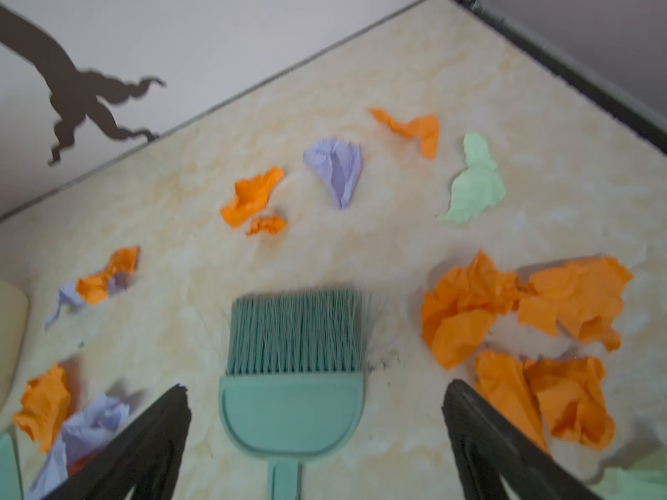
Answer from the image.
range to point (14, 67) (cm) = 35.3
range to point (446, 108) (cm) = 30.8
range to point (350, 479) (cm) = 19.3
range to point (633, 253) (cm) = 21.0
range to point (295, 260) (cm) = 27.6
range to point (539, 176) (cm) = 24.9
